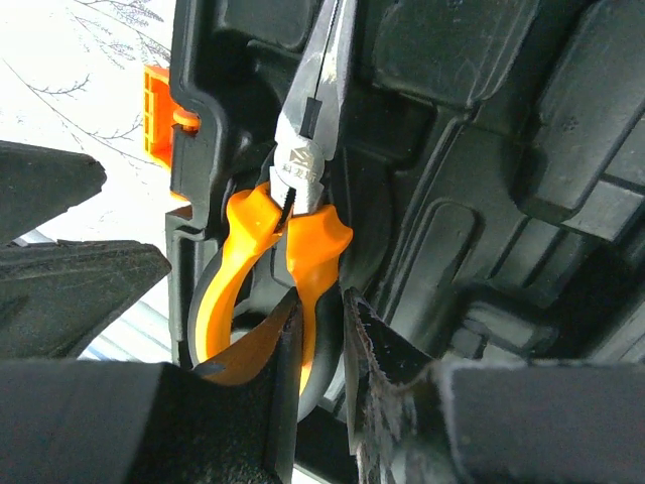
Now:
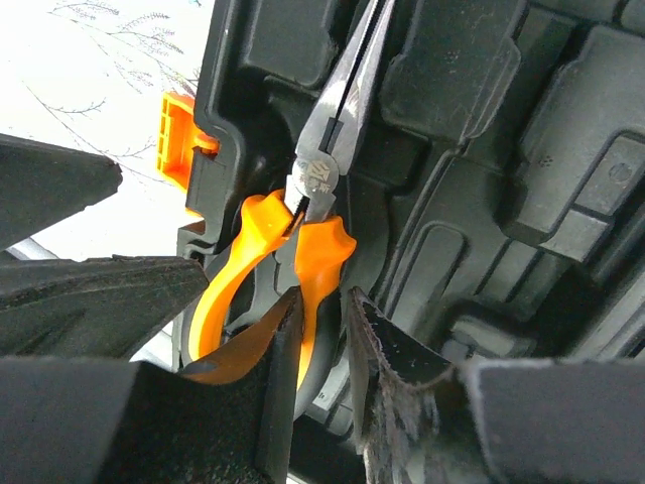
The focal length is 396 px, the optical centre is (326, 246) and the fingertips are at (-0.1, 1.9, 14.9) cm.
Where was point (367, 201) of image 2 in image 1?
[367, 177]
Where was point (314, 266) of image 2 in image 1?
[308, 263]
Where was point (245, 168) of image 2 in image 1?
[228, 146]
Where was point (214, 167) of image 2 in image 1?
[196, 146]
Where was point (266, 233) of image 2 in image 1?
[255, 232]
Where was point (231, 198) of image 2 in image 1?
[216, 179]
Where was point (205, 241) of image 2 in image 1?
[193, 227]
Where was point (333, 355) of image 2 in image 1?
[337, 350]
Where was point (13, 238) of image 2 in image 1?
out of view
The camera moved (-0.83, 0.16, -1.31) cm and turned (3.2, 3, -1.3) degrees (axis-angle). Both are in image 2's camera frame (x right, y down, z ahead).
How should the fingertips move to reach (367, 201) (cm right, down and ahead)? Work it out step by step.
In image 1: (367, 177)
Lens distortion: small
Without the rotation = (367, 177) rotated by (-3.2, -3, 1.3) degrees = (347, 201)
Shift in x = 347 - 367 = -20 px
Pixels from centre = 347 - 326 = 21 px
Depth = (focal length * move right - pixels from centre * move ahead) / shift = (396 * (-0.83) - 21 * (-1.31)) / (-20) = (-328.68 - (-27.51)) / (-20) = -301.17 / (-20) = 15.1 cm
Right of the camera = (x - centre x) * depth / focal length = (367 - 326) * 15.1 / 396 = 1.6 cm
Down from the camera = (y - centre y) * depth / focal length = (201 - 246) * 15.1 / 396 = -1.7 cm
From the fingertips = (right, down, depth) - fingertips = (1.6, -1.7, 15.1) - (-0.1, 1.9, 14.9) = (1.7, -3.6, 0.2) cm
If I closed now, would that point be between the fingertips? no
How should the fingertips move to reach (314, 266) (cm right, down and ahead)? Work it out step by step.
In image 1: (308, 263)
Lens distortion: small
Without the rotation = (308, 263) rotated by (-3.2, -3, 1.3) degrees = (286, 285)
Shift in x = 286 - 314 = -28 px
Pixels from centre = 286 - 326 = -40 px
Depth = (focal length * move right - pixels from centre * move ahead) / shift = (396 * (-0.83) - (-40) * (-1.31)) / (-28) = (-328.68 - 52.4) / (-28) = -381.08 / (-28) = 13.6 cm
Right of the camera = (x - centre x) * depth / focal length = (314 - 326) * 13.6 / 396 = -0.4 cm
Down from the camera = (y - centre y) * depth / focal length = (266 - 246) * 13.6 / 396 = 0.7 cm
From the fingertips = (right, down, depth) - fingertips = (-0.4, 0.7, 13.6) - (-0.1, 1.9, 14.9) = (-0.3, -1.2, -1.3) cm
If I closed now, would that point be between the fingertips? maybe
